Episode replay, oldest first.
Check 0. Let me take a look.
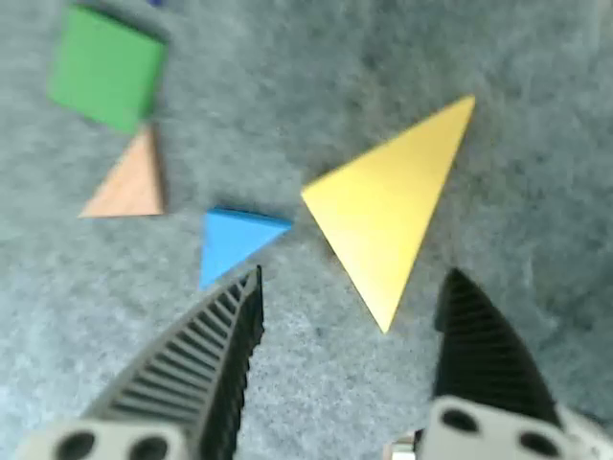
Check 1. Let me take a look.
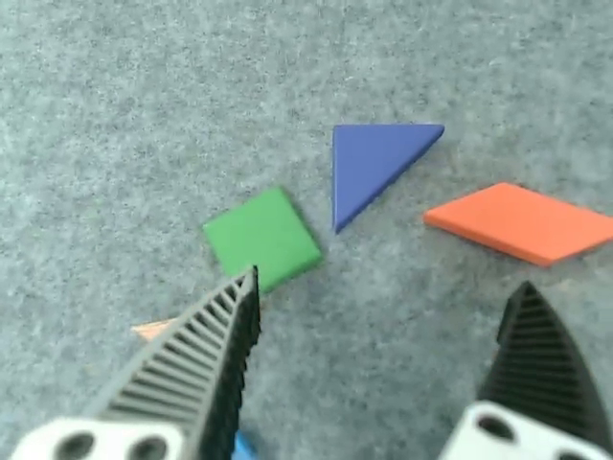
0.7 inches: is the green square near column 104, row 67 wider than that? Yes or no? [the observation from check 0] Yes
